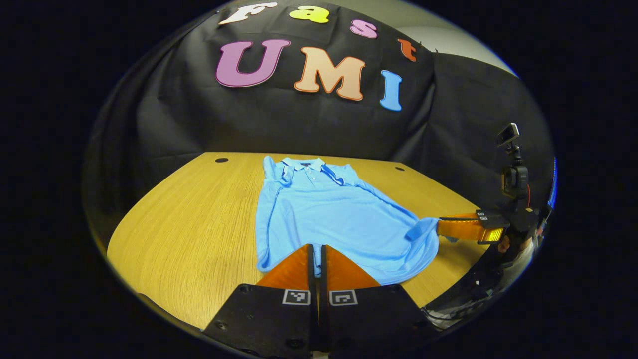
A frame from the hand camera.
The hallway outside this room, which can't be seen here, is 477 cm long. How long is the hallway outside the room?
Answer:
The hallway outside the room is 477 cm long.
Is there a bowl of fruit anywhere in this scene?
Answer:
No, there is no bowl of fruit in view.
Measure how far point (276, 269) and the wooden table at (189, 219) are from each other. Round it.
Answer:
about 24 centimeters
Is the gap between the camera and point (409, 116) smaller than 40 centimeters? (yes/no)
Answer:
no
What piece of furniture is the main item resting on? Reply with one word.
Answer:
Table
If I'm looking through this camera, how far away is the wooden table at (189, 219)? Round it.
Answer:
about 22 centimeters
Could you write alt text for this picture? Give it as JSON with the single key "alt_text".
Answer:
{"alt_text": "Fisheye view of a light blue collared shirt on a wooden table, with grippers reaching in and colourful letters on a black backdrop."}
